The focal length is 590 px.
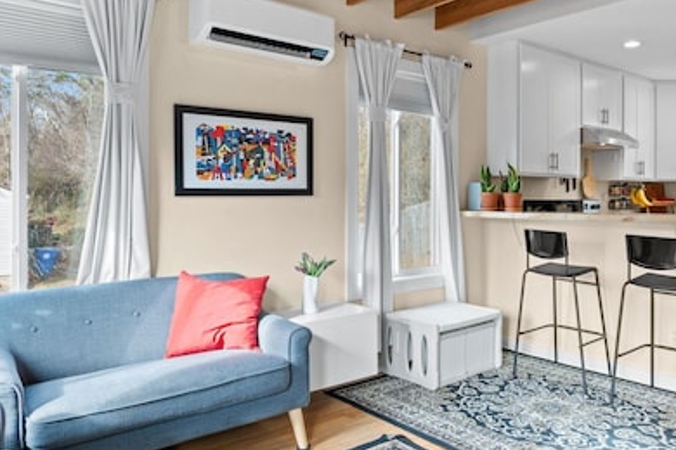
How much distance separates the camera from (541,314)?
14.1ft

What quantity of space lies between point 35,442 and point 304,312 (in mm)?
1642

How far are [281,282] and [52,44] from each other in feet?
5.77

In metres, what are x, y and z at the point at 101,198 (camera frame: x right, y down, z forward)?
(-1.14, -0.13, 2.95)

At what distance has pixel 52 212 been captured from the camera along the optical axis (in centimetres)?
299

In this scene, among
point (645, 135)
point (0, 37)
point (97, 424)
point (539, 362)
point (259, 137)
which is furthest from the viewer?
point (645, 135)

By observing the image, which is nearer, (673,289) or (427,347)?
(673,289)

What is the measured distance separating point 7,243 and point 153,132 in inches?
33.8

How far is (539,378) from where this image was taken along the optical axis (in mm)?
3808

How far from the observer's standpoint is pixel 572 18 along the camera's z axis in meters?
3.86

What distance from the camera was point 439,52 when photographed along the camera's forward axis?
443cm

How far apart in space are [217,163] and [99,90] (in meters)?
0.69

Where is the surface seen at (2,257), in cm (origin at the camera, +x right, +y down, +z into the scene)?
(-157, 15, 290)

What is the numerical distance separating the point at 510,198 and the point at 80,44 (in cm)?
297

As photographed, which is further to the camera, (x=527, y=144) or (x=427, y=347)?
(x=527, y=144)

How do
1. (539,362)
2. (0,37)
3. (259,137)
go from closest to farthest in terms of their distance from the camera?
(0,37)
(259,137)
(539,362)

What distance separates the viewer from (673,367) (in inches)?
140

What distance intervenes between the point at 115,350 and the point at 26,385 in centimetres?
37

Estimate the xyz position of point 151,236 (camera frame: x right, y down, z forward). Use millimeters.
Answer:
(-964, 56, 3150)

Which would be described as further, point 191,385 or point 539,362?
point 539,362

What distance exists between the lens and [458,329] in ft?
12.4

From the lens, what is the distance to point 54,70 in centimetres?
294

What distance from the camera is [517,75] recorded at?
4.49 meters
